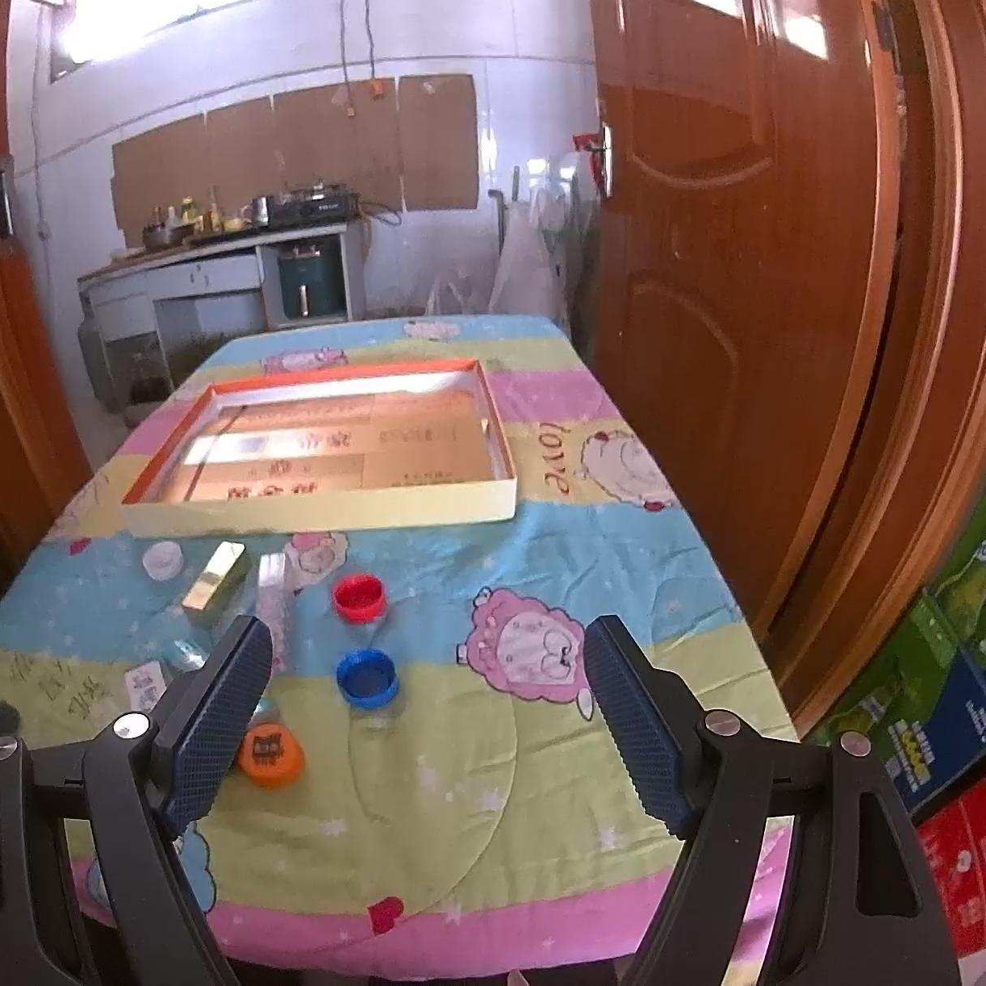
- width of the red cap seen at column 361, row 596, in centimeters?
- 3.2 centimeters
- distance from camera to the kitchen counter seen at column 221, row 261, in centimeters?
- 160.1 centimeters
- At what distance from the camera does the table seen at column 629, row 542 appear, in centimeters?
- 31.8 centimeters
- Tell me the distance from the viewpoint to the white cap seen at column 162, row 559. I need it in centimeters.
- 31.1 centimeters
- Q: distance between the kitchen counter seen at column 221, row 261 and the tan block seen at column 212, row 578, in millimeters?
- 1722 millimeters
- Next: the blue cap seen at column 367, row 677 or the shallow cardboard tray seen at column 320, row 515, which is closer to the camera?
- the blue cap
